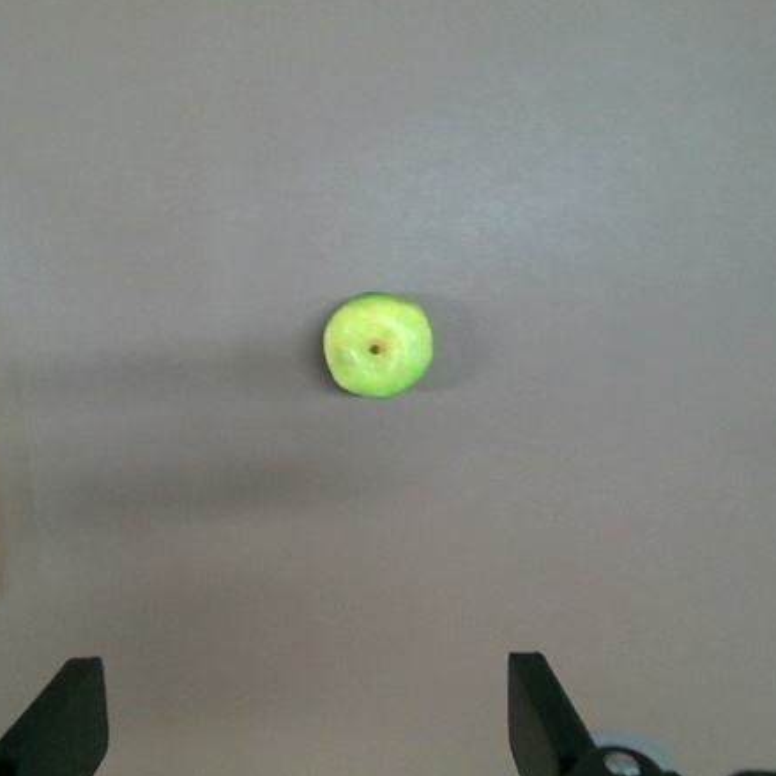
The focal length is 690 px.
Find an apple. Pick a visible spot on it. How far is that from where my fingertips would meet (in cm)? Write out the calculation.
Where the fingertips would meet: at (307, 667), depth ≈ 16.4 cm
Apple: at (377, 334), depth ≈ 48.0 cm
Forward = object depth - fingertip depth = 48.0 - 16.4 = 31.6 cm
Right of the fingertips ≈ 2.8 cm
Down from the fingertips ≈ -11.8 cm
Distance = √(forward² + right² + down²) = √(31.6² + 2.8² + (-11.8)²) = 33.8 cm
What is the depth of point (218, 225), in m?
0.53
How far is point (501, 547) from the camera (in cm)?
57.5
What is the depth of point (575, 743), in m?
0.11
